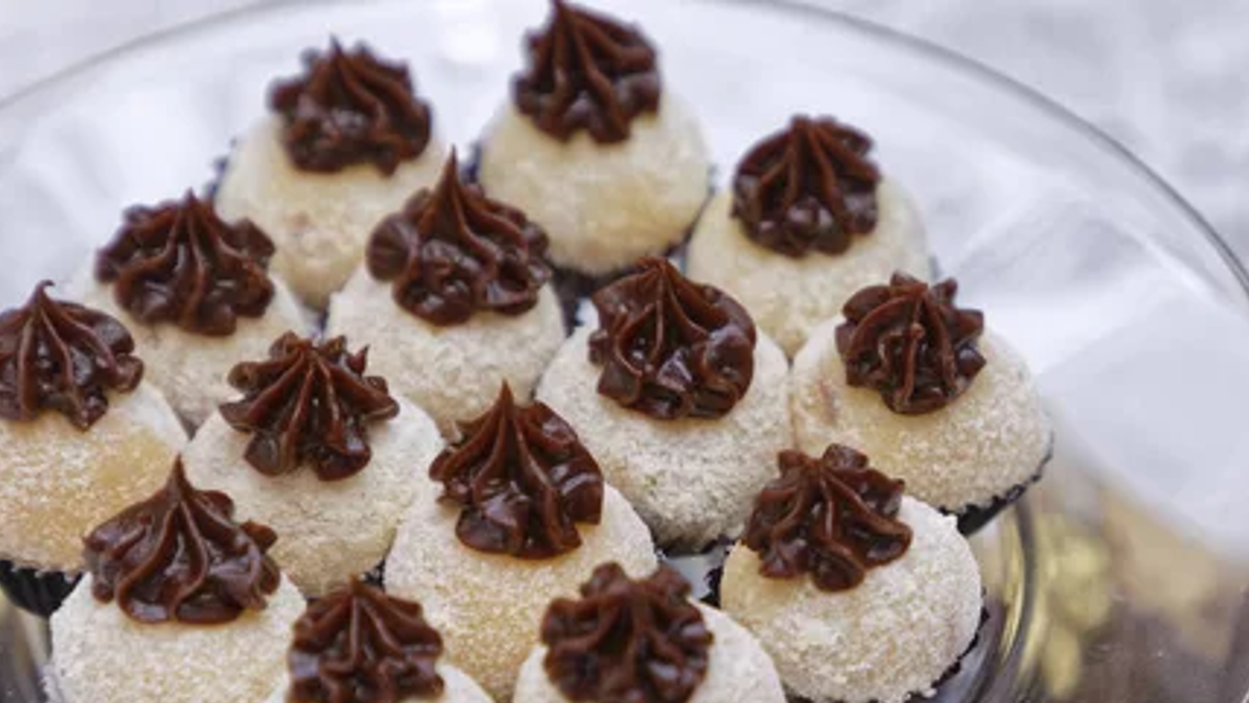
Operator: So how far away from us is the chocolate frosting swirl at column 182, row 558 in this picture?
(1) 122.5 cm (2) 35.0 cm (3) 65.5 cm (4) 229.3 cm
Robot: 2
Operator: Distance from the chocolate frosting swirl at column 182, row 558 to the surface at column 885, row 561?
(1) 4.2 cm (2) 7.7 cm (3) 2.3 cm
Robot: 2
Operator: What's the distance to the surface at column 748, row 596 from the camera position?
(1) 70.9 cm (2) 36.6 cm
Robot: 2
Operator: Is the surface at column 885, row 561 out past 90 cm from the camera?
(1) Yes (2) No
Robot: 2
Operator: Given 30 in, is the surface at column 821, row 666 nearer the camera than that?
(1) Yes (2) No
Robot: 1
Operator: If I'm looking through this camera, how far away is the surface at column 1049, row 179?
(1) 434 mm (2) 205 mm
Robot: 1
